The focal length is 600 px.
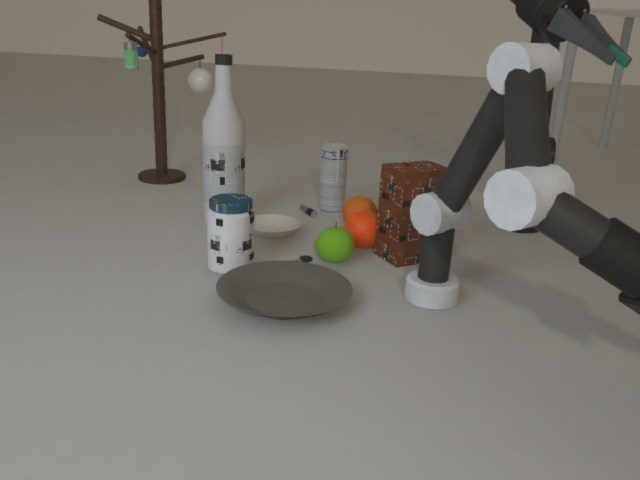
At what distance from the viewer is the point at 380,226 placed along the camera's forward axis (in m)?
0.980

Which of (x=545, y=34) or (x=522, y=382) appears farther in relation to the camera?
(x=545, y=34)

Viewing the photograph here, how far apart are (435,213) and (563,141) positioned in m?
1.638

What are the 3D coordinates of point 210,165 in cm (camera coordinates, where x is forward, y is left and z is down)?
(106.6, 19.4, -13.2)

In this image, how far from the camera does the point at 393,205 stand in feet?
3.084

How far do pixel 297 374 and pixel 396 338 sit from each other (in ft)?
0.487

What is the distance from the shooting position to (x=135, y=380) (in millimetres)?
624

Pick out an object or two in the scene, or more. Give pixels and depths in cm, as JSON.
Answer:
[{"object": "bowl", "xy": [274, 225], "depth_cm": 110.6}, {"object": "plate", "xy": [284, 289], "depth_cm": 84.6}]

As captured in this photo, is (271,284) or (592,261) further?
(271,284)

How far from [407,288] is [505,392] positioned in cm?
22.8

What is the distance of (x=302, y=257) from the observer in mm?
967

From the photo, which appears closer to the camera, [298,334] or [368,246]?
[298,334]

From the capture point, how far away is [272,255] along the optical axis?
97.8 cm

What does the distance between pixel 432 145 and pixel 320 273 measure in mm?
1228

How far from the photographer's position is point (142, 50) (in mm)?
1439

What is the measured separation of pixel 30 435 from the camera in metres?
0.536

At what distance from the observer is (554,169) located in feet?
1.804

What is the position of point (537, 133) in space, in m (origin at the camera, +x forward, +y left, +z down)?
(0.575, -0.208, -0.102)
